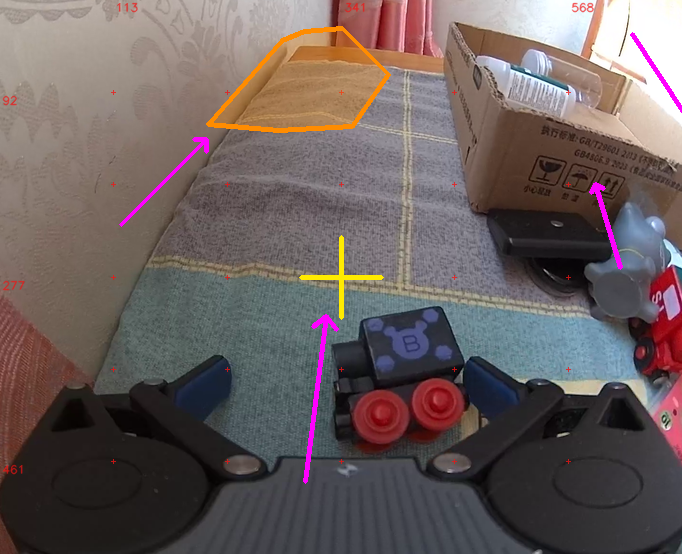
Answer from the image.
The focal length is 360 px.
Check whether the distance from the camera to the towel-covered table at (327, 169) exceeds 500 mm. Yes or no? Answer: No
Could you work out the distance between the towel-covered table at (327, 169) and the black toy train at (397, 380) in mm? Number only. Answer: 152
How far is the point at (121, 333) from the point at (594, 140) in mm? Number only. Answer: 272
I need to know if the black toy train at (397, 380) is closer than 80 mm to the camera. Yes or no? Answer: No
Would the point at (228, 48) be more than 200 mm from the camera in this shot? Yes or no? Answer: Yes
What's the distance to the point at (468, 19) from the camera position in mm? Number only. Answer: 1045
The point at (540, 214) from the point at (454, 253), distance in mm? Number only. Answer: 63
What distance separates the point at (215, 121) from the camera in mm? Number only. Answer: 249
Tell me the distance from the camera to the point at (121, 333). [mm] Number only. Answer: 154
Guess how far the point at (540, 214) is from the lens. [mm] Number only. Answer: 192
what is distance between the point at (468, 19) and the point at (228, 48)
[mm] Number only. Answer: 1273
